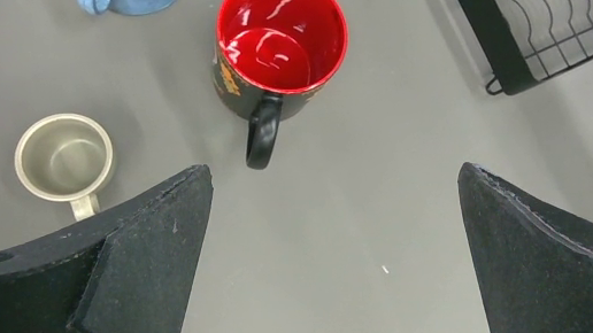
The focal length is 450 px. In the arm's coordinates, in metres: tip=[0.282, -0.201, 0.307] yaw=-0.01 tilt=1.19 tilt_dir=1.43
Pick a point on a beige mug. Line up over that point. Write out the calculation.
Beige mug: at (66, 157)
Going straight down, the gripper lands at: (247, 226)
Offset right in the picture ≈ -0.160 m
Offset up in the picture ≈ 0.054 m
Picture right, in the arm's axes = (cos(yaw), sin(yaw)) = (cos(-0.01), sin(-0.01)) = (1.000, -0.010)
Picture up, in the arm's axes = (-sin(yaw), cos(yaw)) = (0.010, 1.000)
Move = offset right · picture right + offset up · picture up = -0.160 · (1.000, -0.010) + 0.054 · (0.010, 1.000) = (-0.159, 0.056) m
New position = tip + move = (0.282, -0.201) + (-0.159, 0.056) = (0.123, -0.145) m
Distance to move = √((-0.159)² + 0.056²) = 0.169 m
Already lined up (within 0.02 m)? 0.169 ≥ 0.02, so no
